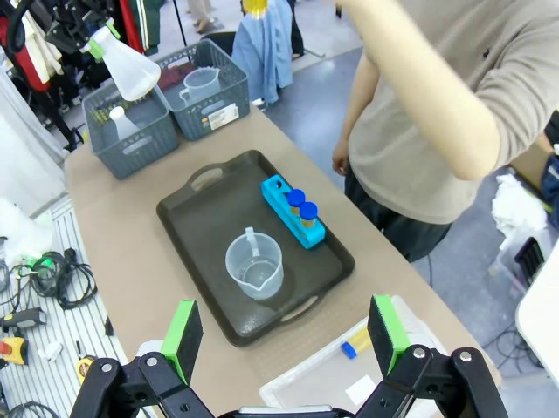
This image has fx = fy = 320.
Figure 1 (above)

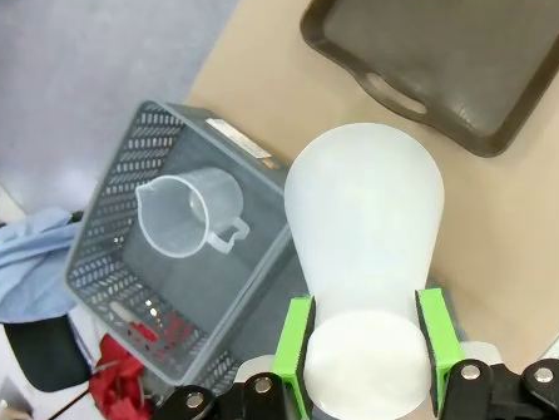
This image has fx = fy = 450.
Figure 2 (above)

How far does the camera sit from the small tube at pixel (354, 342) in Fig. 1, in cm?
54.1

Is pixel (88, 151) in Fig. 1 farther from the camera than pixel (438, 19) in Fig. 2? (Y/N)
Y.

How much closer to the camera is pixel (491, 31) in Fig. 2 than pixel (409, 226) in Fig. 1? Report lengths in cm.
27.0

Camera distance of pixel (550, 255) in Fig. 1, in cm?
58.8

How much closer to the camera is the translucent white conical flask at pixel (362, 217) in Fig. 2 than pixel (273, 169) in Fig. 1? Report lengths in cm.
55.2

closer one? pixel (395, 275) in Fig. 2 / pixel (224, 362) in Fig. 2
pixel (395, 275) in Fig. 2

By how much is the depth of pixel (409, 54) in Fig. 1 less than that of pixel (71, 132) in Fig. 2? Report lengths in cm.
155.5

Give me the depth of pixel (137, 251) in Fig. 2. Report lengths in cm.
68.1

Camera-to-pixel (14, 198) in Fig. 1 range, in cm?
159.2

